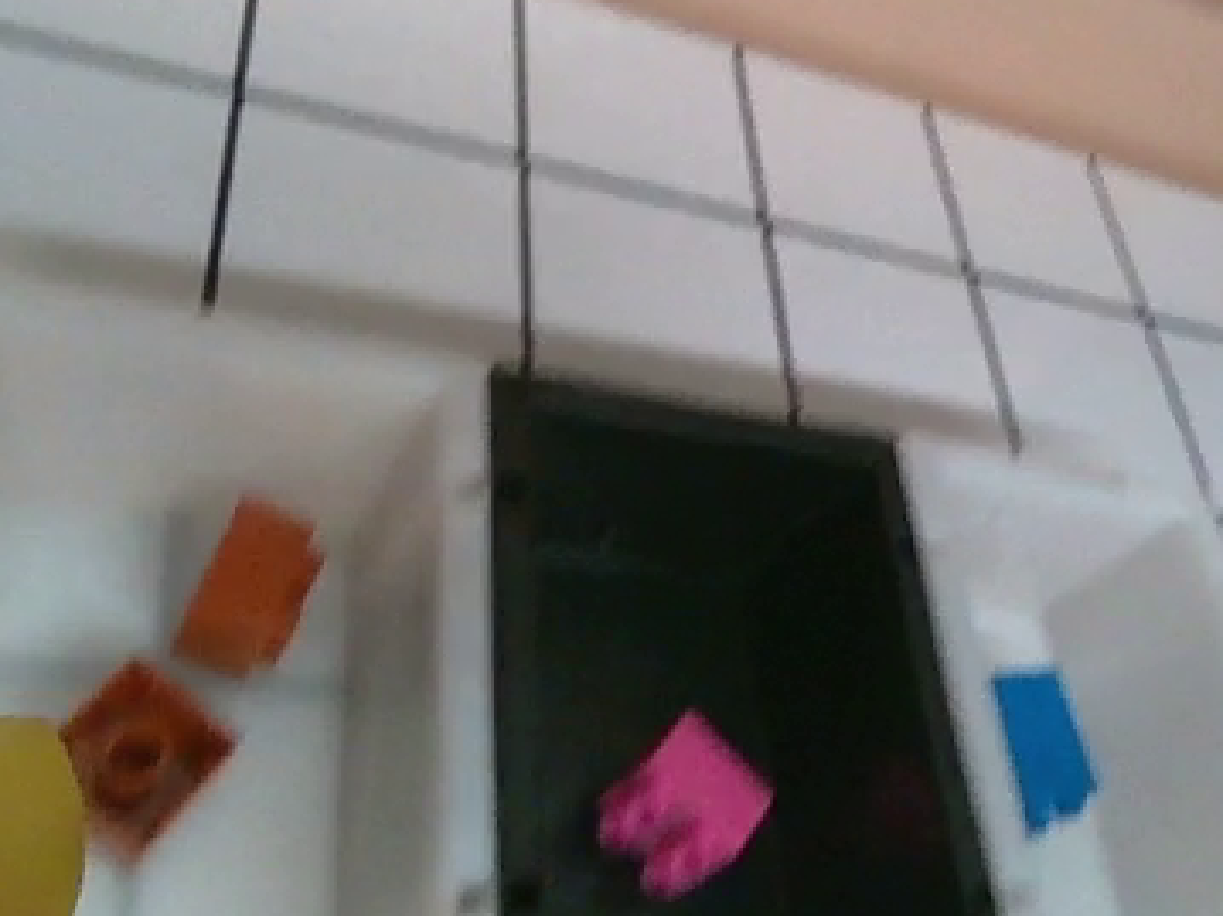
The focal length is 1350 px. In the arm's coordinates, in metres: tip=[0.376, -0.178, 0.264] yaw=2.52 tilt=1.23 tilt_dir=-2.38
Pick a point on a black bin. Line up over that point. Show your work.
Black bin: pixel (710, 563)
Going straight down, the gripper lands: below the image
Offset right in the image ≈ 0.122 m
Offset up in the image ≈ 0.173 m
Image right, in the arm's axes = (cos(yaw), sin(yaw)) = (cos(2.52), sin(2.52)) = (-0.813, 0.582)
Image up, in the arm's axes = (-sin(yaw), cos(yaw)) = (-0.582, -0.813)
Move = offset right · image right + offset up · image up = 0.122 · (-0.813, 0.582) + 0.173 · (-0.582, -0.813) = (-0.200, -0.070) m
Target = tip + move = (0.376, -0.178) + (-0.200, -0.070) = (0.176, -0.248) m
Distance to move = √((-0.200)² + (-0.070)²) = 0.212 m
Lined up before the move (within 0.02 m)? 0.212 ≥ 0.02, so no
